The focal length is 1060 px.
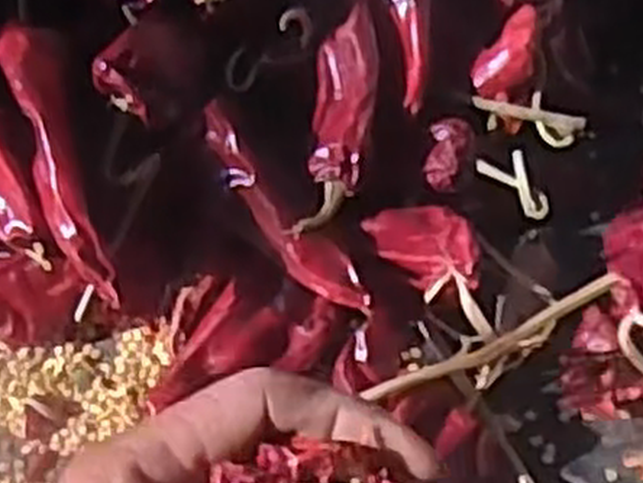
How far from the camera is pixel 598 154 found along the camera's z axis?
44.3cm

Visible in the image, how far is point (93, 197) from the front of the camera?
363mm

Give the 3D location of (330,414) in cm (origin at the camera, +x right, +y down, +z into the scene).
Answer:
(0.2, 4.1, 25.2)

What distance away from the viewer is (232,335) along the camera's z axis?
0.376 meters

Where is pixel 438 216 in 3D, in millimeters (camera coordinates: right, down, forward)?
(39, -8, 385)

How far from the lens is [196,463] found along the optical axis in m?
0.243

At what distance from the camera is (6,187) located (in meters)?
0.360

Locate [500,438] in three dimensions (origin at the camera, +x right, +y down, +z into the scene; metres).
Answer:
(0.060, 0.068, 0.374)

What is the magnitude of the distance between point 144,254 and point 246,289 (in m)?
0.041

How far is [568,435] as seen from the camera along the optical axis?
15.07 inches

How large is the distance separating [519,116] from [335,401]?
0.586 feet

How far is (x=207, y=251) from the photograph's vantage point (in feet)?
1.262

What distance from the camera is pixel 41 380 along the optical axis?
379mm

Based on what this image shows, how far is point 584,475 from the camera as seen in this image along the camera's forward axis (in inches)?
14.89

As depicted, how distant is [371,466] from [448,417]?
4.36 inches

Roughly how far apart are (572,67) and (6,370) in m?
0.253
